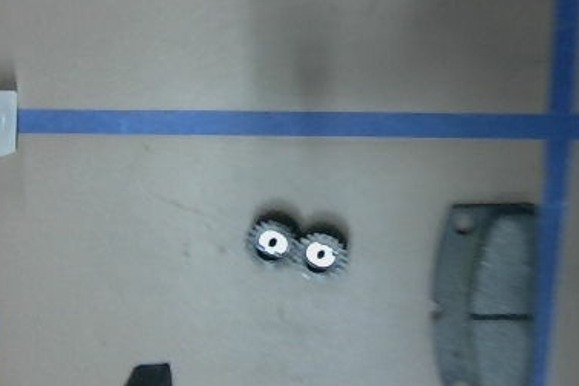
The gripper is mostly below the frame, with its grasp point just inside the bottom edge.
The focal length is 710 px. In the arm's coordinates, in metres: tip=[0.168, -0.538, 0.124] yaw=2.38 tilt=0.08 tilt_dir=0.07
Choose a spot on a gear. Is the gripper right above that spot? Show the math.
Gear: pixel (320, 248)
Spot straight below the gripper: (381, 208)
Gap right in the image ≈ -0.024 m
Gap up in the image ≈ -0.016 m
Image right, in the arm's axes = (cos(yaw), sin(yaw)) = (cos(2.38), sin(2.38)) = (-0.724, 0.690)
Image up, in the arm's axes = (-sin(yaw), cos(yaw)) = (-0.690, -0.724)
Move = gap right · image right + gap up · image up = -0.024 · (-0.724, 0.690) + (-0.016) · (-0.690, -0.724) = (0.028, -0.005) m
New position = tip + move = (0.168, -0.538) + (0.028, -0.005) = (0.196, -0.543) m
Distance to move = √(0.028² + (-0.005)²) = 0.028 m
Lined up (within 0.02 m)? 0.028 ≥ 0.02, so no
